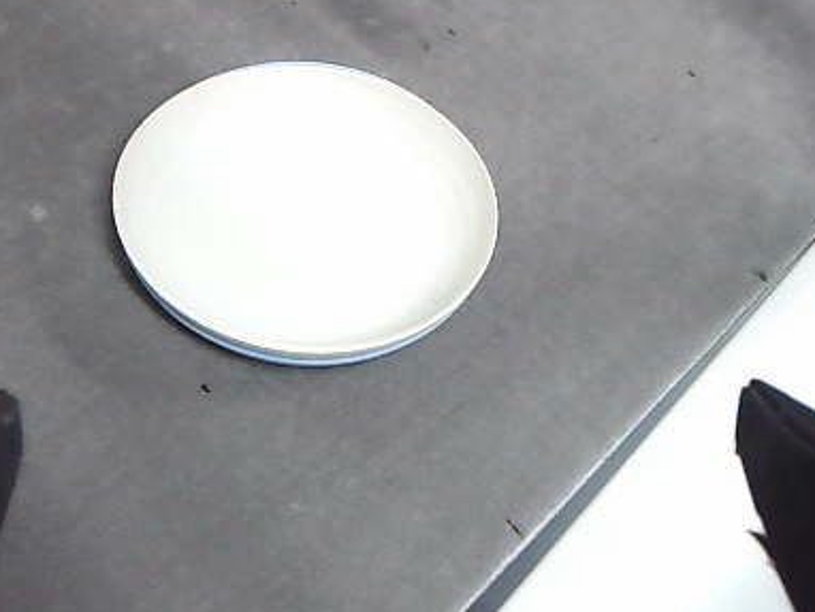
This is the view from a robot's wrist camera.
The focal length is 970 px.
Does the white plate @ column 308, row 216 lie on the left-hand or right-hand side of the gripper?
(A) left
(B) right
-> (A)
How much farther forward along the tool axis is the white plate than the fingertips?
(A) 0.387 metres
(B) 1.666 metres
(C) 3.456 metres
(D) 0.803 metres
-> (A)
